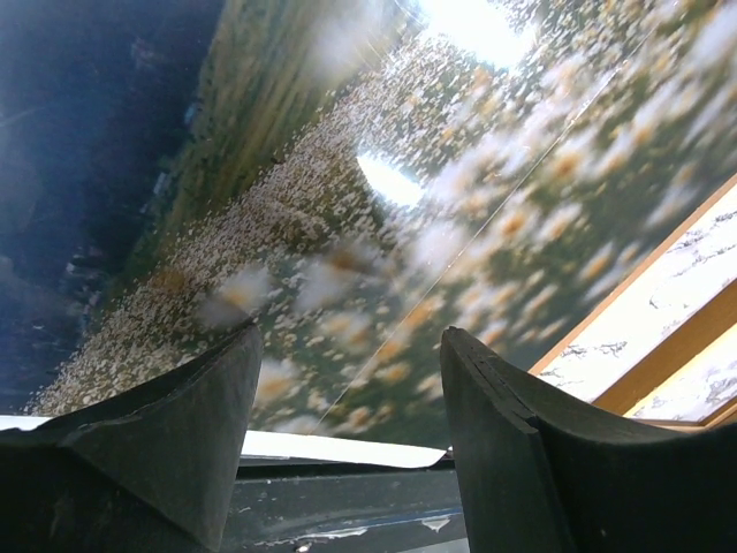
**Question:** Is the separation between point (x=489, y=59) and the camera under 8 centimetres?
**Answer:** No.

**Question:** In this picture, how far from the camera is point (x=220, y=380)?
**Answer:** Approx. 10.9 centimetres.

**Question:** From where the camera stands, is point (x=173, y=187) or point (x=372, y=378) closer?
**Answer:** Point (x=173, y=187).

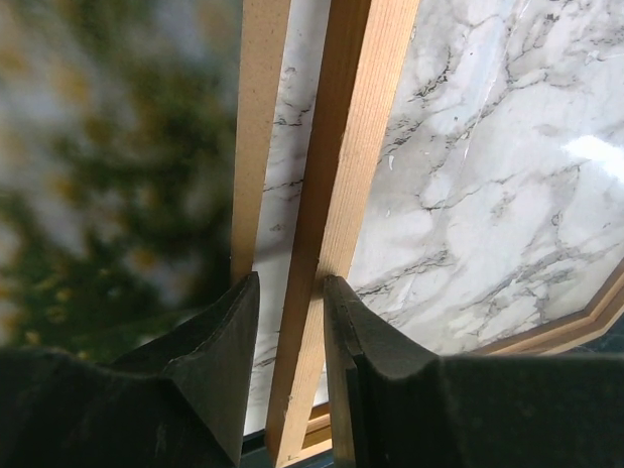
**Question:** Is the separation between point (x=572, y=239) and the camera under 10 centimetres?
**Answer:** No.

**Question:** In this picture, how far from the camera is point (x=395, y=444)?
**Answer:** Approx. 4.4 centimetres.

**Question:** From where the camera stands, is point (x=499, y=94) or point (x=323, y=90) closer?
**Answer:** Point (x=323, y=90).

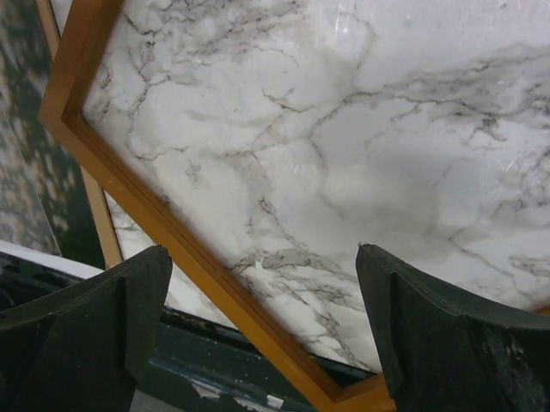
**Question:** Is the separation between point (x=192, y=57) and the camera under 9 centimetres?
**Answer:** No.

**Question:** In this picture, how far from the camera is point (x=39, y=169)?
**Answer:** Approx. 31.5 centimetres.

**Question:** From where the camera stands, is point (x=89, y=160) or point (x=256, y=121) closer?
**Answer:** Point (x=256, y=121).

